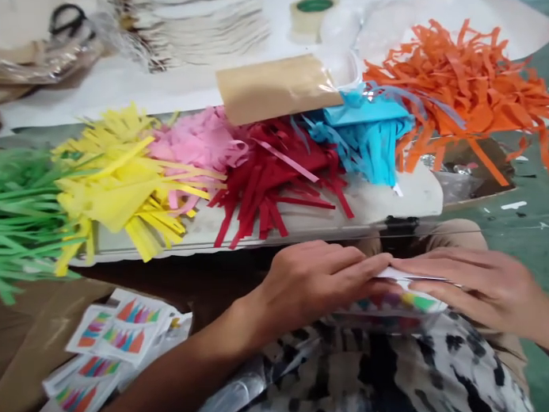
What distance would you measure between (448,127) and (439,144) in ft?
0.109

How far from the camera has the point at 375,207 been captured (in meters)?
0.327

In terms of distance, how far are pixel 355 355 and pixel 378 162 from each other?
368mm

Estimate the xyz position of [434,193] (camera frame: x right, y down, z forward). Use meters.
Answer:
(0.223, -0.022, 0.316)

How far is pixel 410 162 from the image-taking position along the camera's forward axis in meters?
0.326

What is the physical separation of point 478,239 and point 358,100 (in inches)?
20.48

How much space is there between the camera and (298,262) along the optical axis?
22.0cm

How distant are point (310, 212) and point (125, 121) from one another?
1.373 feet

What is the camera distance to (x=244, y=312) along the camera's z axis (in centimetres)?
25.7

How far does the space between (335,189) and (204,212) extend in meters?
0.202

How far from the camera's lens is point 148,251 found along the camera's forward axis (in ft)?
1.256

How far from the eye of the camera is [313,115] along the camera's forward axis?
0.355m

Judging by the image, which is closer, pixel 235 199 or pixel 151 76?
pixel 235 199

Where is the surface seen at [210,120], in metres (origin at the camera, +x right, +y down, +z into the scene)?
(-0.110, -0.197, 0.439)

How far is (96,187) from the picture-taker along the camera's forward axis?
395 millimetres

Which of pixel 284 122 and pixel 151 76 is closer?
pixel 284 122

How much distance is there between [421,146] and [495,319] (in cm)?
27.8

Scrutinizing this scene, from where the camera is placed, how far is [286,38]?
50.2 cm

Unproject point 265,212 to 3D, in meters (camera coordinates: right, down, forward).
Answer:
(-0.011, 0.012, 0.355)

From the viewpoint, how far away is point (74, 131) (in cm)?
53.7

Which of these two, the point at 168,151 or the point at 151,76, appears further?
the point at 151,76
